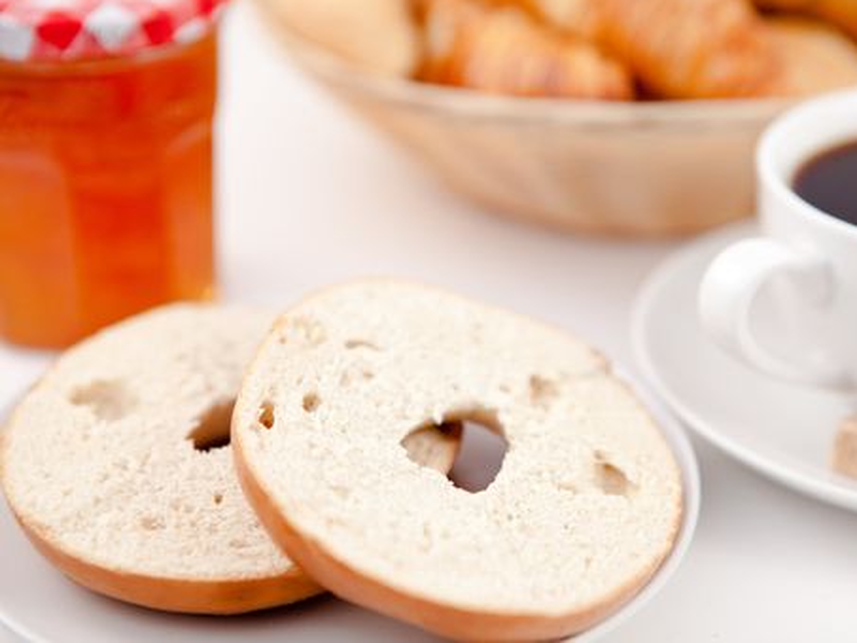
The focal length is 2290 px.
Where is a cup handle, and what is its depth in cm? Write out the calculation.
Position in the image: (742, 295)
Endpoints: (725, 248), (823, 386)
Size in the image = √((823 - 725)² + (386 - 248)²) = 169 px
Actual size ≈ 3.8 cm
Distance = focal length · actual size / size in the image = 2290 · 3.8 / 169 = 51.5 cm
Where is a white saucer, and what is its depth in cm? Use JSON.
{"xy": [765, 401], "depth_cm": 54.8}
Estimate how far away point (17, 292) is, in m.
0.574
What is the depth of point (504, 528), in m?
0.467
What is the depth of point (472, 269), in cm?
62.8
